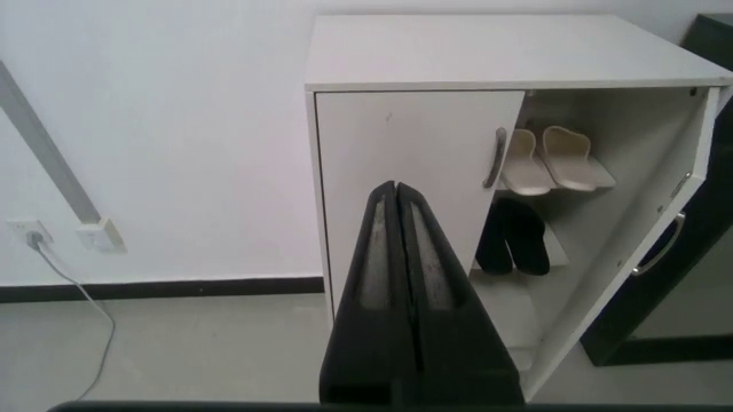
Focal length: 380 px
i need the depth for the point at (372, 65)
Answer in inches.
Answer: It's roughly 16 inches from the lens.
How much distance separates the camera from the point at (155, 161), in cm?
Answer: Looks like 74 centimeters.
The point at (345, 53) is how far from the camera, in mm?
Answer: Roughly 434 millimeters from the viewpoint.
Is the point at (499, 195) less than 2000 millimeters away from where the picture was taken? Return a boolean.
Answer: True
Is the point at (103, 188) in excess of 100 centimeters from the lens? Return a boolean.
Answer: False
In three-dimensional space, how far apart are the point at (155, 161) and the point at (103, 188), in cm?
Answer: Around 14 centimeters.
